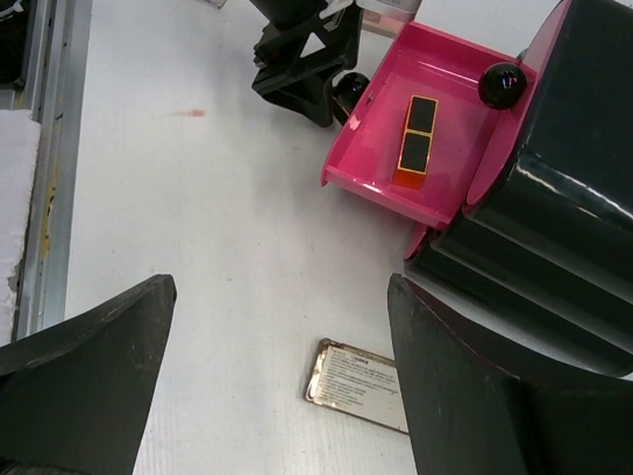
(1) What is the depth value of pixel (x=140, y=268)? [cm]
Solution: 38.1 cm
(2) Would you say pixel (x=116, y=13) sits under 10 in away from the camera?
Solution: Nope
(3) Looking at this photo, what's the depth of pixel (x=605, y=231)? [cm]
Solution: 25.4 cm
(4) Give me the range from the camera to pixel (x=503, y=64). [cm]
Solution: 30.4 cm
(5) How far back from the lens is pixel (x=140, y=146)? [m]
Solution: 0.421 m
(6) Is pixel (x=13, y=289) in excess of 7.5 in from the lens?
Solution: Yep
